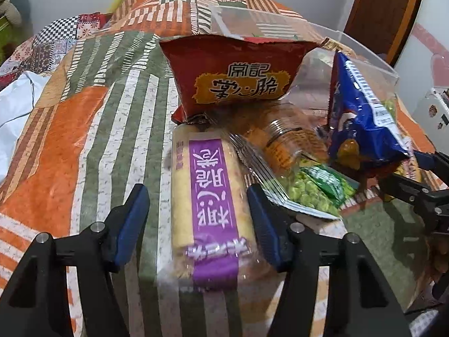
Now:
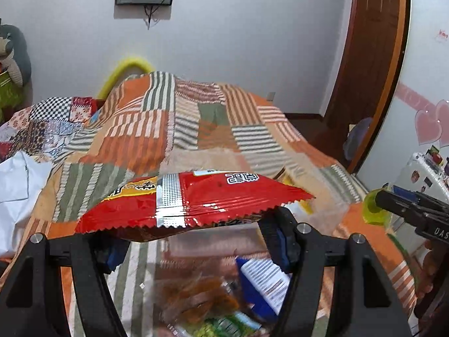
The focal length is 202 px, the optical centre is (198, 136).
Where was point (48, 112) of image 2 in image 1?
[52, 35]
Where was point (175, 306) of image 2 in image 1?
[253, 147]
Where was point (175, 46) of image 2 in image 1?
out of view
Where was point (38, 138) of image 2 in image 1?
[43, 62]
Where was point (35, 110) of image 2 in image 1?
[38, 36]
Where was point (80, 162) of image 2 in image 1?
[97, 36]
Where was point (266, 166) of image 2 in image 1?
hidden
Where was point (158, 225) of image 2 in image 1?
moved
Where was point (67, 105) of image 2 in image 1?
[74, 24]
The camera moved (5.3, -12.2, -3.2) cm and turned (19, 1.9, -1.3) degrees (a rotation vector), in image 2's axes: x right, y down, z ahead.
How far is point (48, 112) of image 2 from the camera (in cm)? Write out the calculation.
Same point in image 1: (52, 35)
Lens distortion: too large to triangulate
Estimated depth ≈ 75.1 cm
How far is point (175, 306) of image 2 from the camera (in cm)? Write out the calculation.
Same point in image 1: (253, 147)
Lens distortion: too large to triangulate
Estimated depth ≈ 14.8 cm
